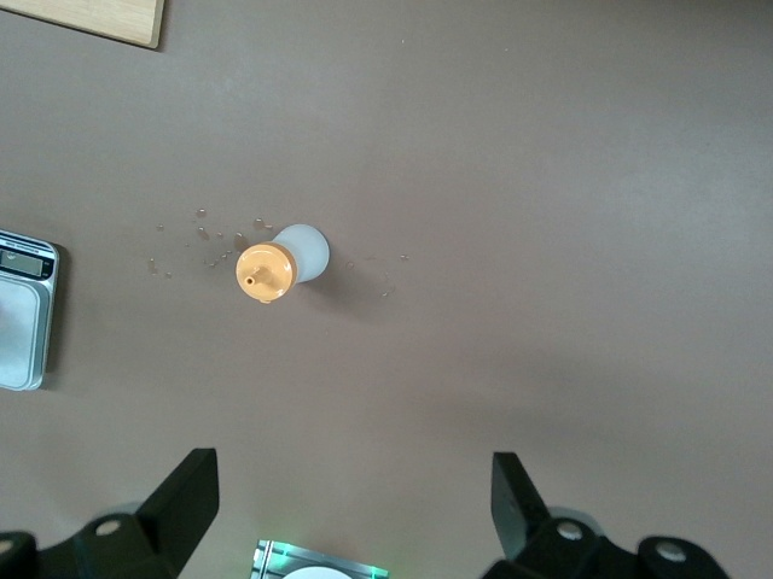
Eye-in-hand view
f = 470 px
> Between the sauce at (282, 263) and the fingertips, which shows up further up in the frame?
In the frame, the sauce at (282, 263) appears further up.
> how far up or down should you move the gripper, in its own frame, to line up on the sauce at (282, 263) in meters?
Shift 0.054 m up to line up.
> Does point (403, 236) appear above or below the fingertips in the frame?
Point (403, 236) appears above the fingertips in the frame.
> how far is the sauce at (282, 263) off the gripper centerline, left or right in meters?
Something like 0.085 m left.
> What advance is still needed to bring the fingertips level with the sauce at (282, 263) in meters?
0.273 m along the approach axis.
